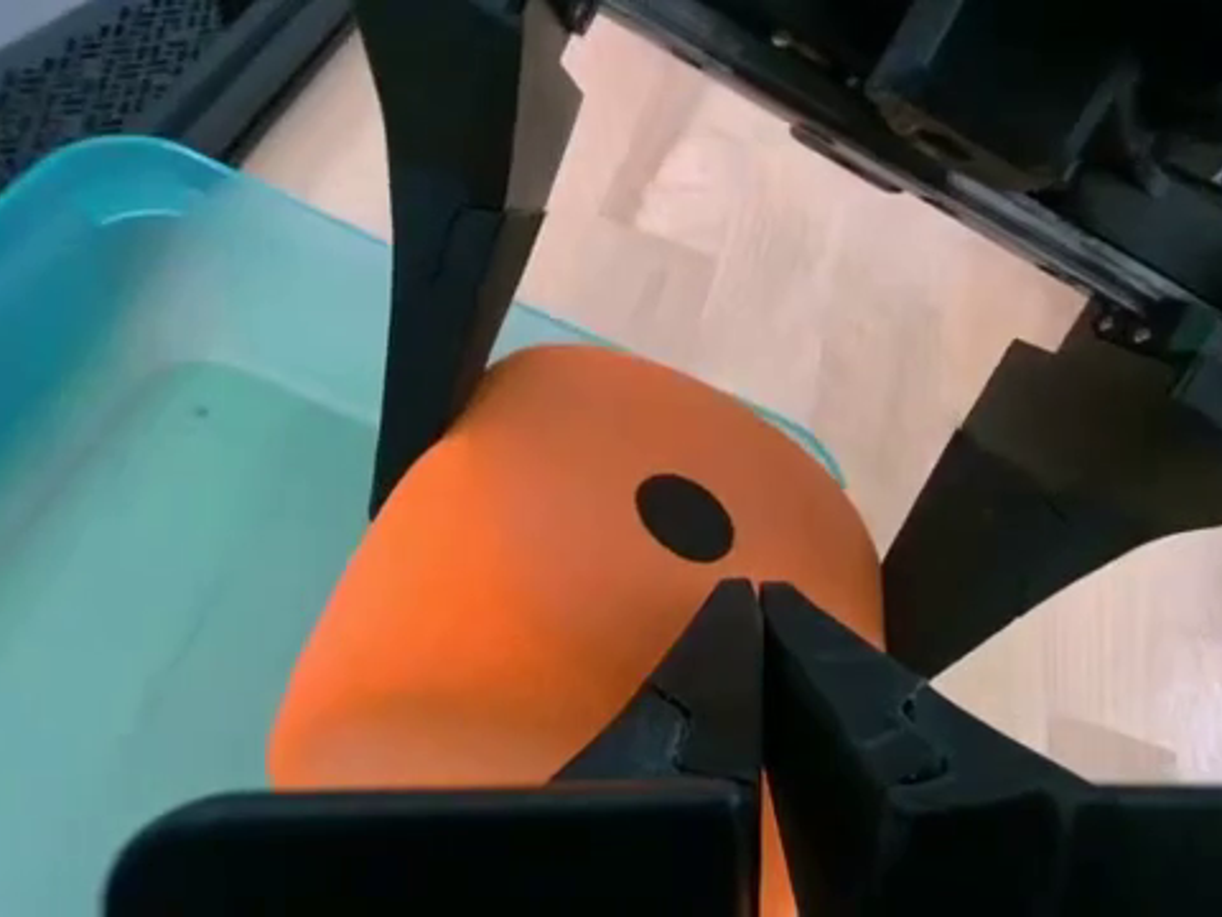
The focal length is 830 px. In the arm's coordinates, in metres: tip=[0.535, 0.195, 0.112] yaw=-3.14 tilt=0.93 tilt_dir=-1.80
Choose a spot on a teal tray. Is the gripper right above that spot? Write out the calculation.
Teal tray: at (62, 485)
Where the gripper would land: (603, 758)
Offset right in the picture ≈ -0.122 m
Offset up in the picture ≈ 0.047 m
Picture right, in the arm's axes = (cos(yaw), sin(yaw)) = (cos(-3.14), sin(-3.14)) = (-1.000, -0.002)
Picture up, in the arm's axes = (-sin(yaw), cos(yaw)) = (0.002, -1.000)
Move = offset right * picture right + offset up * picture up = -0.122 * (-1.000, -0.002) + 0.047 * (0.002, -1.000) = (0.122, -0.047) m
New position = tip + move = (0.535, 0.195) + (0.122, -0.047) = (0.657, 0.148) m
Distance to move = sqrt(0.122^2 + (-0.047)^2) = 0.131 m
Lined up (within 0.02 m)? 0.131 >= 0.02, so no
